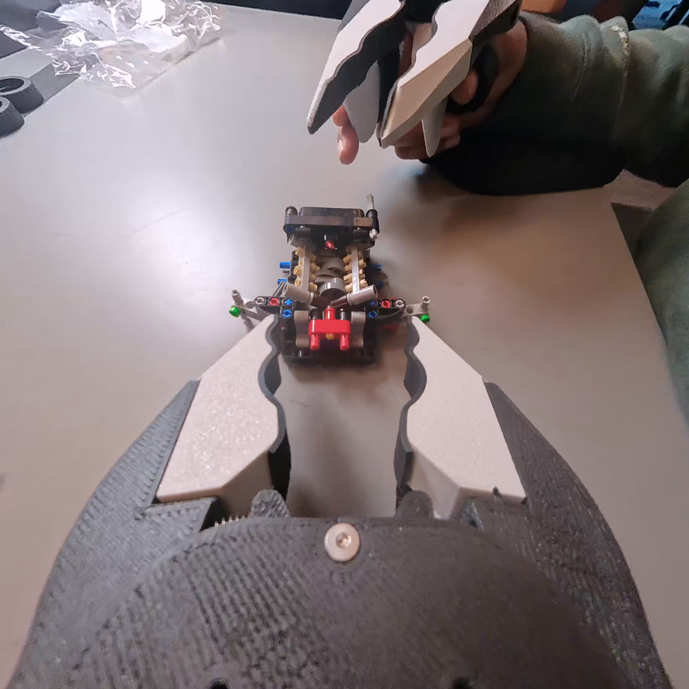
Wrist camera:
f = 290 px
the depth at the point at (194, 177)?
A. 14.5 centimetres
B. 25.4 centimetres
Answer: B. 25.4 centimetres
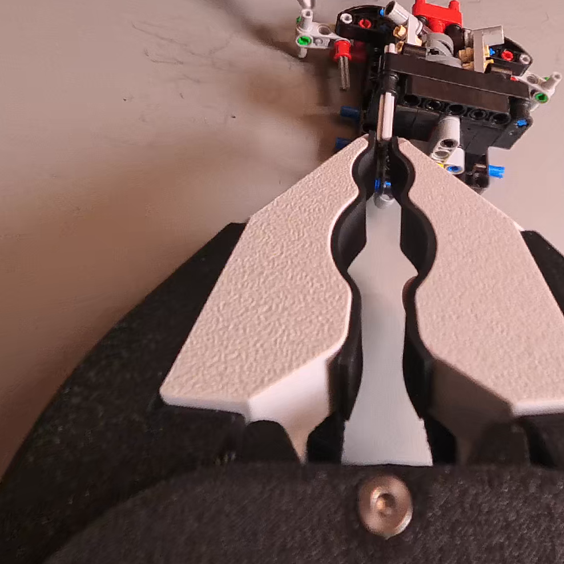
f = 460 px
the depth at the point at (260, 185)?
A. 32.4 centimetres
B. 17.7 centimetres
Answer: B. 17.7 centimetres
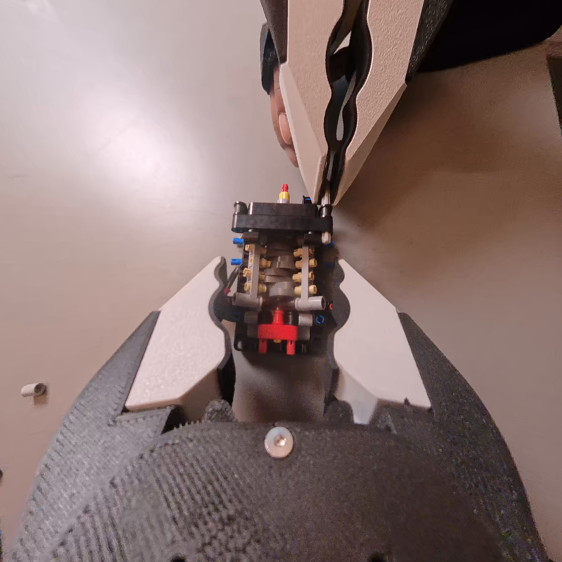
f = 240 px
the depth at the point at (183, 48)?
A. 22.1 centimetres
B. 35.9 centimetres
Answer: A. 22.1 centimetres
